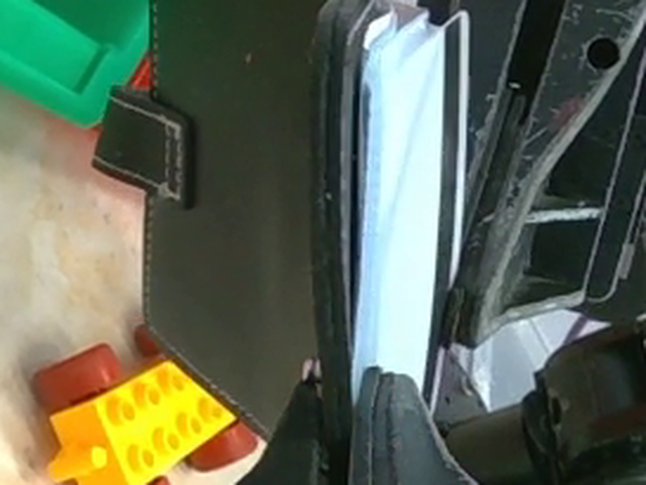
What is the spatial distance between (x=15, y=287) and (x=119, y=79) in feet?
0.269

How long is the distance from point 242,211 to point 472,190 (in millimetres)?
80

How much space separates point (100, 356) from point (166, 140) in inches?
7.68

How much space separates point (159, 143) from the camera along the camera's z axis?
0.158m

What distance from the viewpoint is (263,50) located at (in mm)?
140

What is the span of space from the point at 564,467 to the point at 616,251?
11.71 inches

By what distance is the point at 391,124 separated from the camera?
12.9 centimetres

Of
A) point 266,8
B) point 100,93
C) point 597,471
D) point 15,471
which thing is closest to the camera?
point 266,8

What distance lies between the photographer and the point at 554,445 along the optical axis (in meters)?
0.548

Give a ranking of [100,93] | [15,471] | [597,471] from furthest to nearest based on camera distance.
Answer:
[597,471] → [100,93] → [15,471]

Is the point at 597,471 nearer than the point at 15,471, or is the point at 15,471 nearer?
the point at 15,471

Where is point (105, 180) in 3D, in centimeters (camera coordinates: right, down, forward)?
(-8.8, -2.5, 41.9)

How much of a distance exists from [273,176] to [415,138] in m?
0.020

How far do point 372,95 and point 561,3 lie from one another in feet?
0.456

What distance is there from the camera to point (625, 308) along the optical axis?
0.399 m

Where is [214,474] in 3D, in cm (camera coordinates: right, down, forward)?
(-4.3, 9.3, 41.1)

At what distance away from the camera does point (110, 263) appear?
403 mm

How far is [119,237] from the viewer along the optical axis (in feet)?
1.358

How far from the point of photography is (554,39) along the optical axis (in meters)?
0.242

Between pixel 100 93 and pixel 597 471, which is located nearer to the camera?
pixel 100 93

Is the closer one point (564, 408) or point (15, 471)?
point (15, 471)

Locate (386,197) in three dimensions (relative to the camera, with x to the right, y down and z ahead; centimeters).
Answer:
(0.8, -0.6, 13.2)

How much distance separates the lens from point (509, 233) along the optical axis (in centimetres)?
20.9
